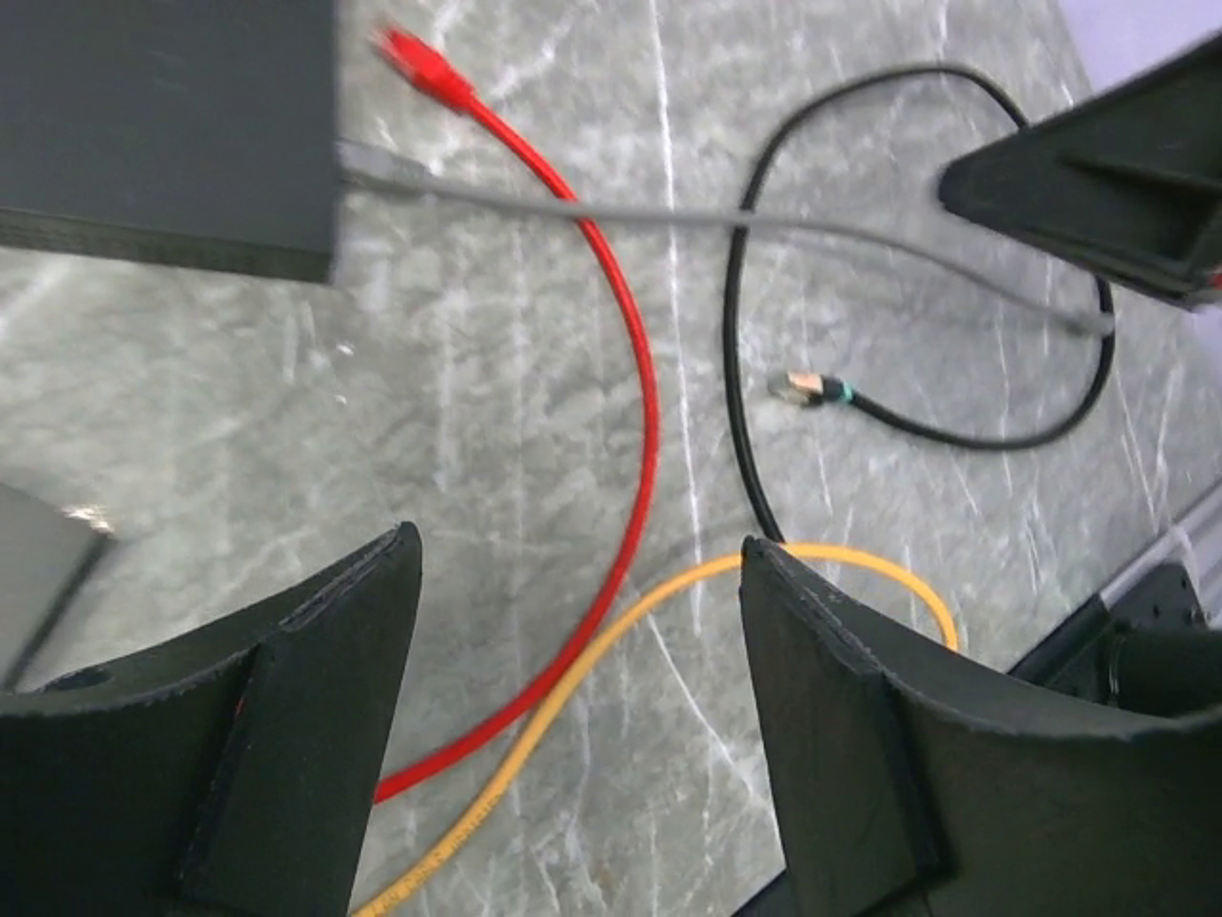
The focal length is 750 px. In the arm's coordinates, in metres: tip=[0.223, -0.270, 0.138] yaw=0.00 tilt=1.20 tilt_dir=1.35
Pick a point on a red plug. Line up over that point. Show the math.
Red plug: pixel (411, 50)
Going straight down, the gripper lands at: (414, 594)
Gap right in the image ≈ -0.023 m
Gap up in the image ≈ 0.199 m
Image right, in the arm's axes = (cos(yaw), sin(yaw)) = (cos(0.00), sin(0.00)) = (1.000, 0.000)
Image up, in the arm's axes = (-sin(yaw), cos(yaw)) = (0.000, 1.000)
Move = gap right * image right + gap up * image up = -0.023 * (1.000, 0.000) + 0.199 * (0.000, 1.000) = (-0.023, 0.199) m
Target = tip + move = (0.223, -0.270) + (-0.023, 0.199) = (0.200, -0.071) m
Distance to move = sqrt((-0.023)^2 + 0.199^2) = 0.200 m
Lined up to begin with (within 0.02 m)? 0.200 >= 0.02, so no
